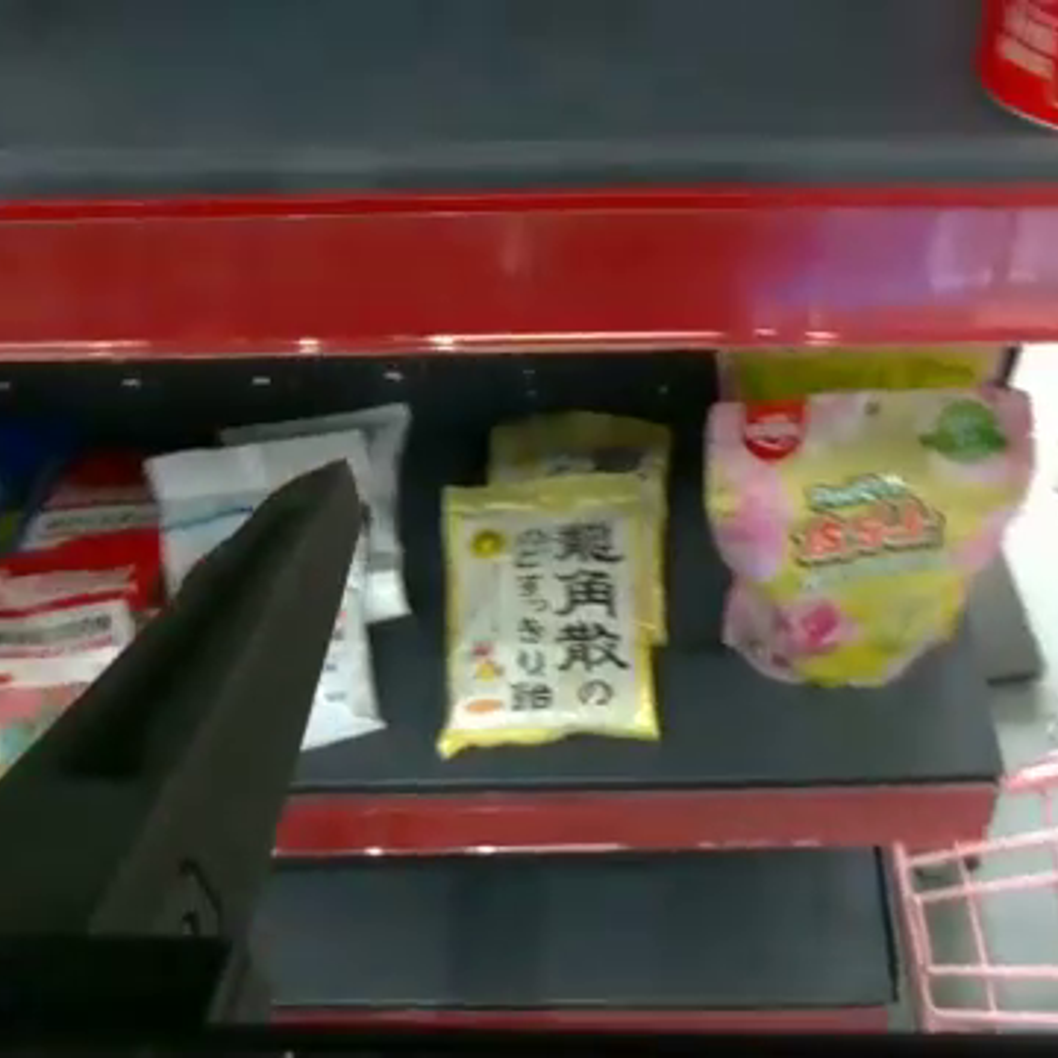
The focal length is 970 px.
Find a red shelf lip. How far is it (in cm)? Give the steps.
Location: (1027, 263)
Edges: (582, 193), (584, 348)
Span in the image = sqrt((584 - 582)^2 + (348 - 193)^2) = 155 px
Actual span ≈ 3.8 cm
Depth = focal length * actual span / span in the image = 970 * 3.8 / 155 = 23.8 cm
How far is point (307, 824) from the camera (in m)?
0.58
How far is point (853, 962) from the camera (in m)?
0.88
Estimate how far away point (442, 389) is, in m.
0.71
